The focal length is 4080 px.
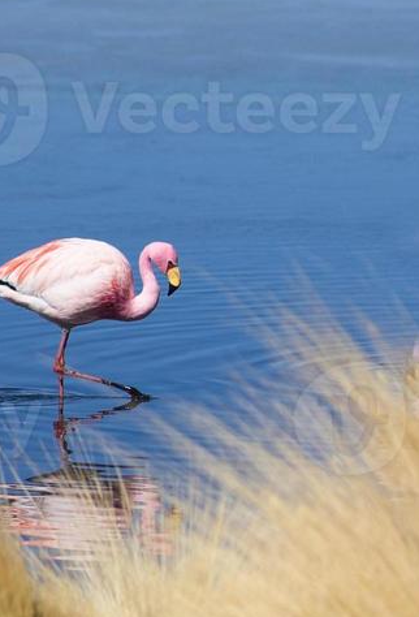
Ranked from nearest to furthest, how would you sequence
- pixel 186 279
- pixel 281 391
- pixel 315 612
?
pixel 315 612 < pixel 281 391 < pixel 186 279

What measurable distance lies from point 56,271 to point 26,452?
10.5ft

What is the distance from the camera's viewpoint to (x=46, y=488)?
18147mm

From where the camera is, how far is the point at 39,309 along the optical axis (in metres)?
23.4

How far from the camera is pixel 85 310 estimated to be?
2336cm

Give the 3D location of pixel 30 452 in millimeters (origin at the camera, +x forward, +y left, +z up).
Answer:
(20277, 890, -715)

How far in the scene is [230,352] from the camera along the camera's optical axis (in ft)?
87.5

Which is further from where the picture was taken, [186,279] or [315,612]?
[186,279]

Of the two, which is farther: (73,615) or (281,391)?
(281,391)

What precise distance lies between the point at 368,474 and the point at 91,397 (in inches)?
570

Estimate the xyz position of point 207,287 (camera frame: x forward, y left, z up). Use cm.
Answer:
(3355, 2, 18)

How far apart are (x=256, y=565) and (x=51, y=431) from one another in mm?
12255

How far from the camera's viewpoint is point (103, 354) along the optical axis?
27.5m

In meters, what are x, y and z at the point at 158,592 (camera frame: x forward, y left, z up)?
(11.08, 0.14, -0.77)

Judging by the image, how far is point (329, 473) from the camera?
10.0 metres

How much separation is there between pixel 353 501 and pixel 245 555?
826 millimetres

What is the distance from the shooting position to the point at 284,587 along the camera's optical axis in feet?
29.9

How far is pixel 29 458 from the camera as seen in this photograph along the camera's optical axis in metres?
19.6

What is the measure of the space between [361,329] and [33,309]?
4.72 m

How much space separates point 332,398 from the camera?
395 inches

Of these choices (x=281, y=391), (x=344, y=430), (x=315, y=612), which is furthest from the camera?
(x=281, y=391)

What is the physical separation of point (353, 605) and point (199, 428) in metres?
10.2

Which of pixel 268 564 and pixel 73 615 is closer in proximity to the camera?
pixel 268 564
